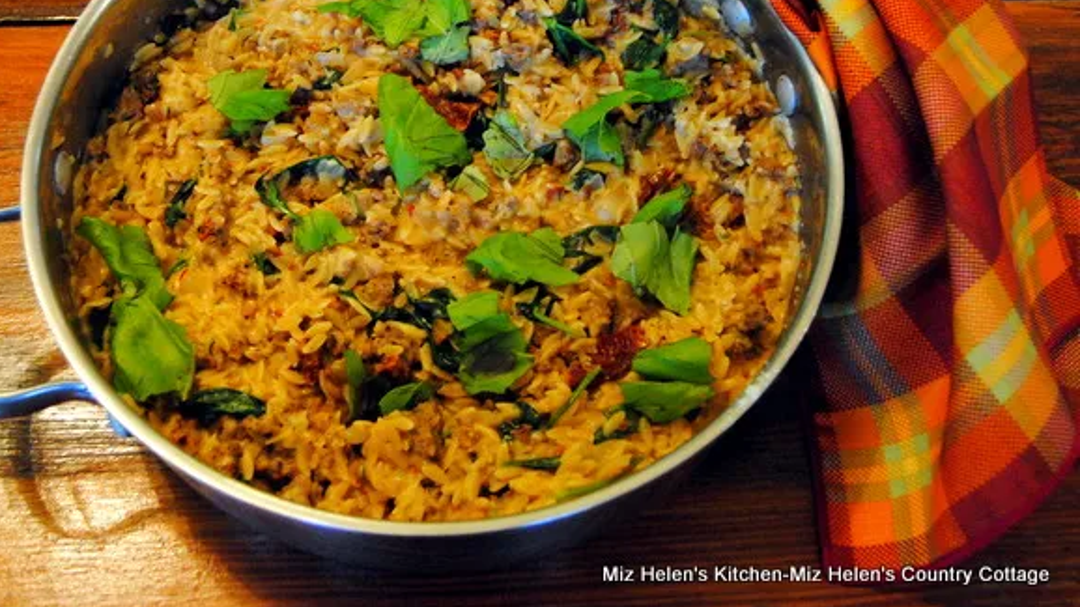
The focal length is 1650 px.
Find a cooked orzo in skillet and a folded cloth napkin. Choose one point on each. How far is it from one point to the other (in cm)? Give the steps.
Cooked orzo in skillet: pixel (436, 232), depth ~ 64.9 cm
Folded cloth napkin: pixel (933, 243), depth ~ 62.3 cm
Gap in the image plane ~ 18.8 cm
Depth gap = 64.9 - 62.3 = 2.6 cm
Straight-line distance = sqrt(gap in the image plane**2 + depth gap**2) = sqrt(18.8**2 + 2.6**2) = 19.0 cm
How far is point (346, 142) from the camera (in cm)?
66.7
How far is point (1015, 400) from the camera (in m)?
0.595
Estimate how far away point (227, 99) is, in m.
0.670
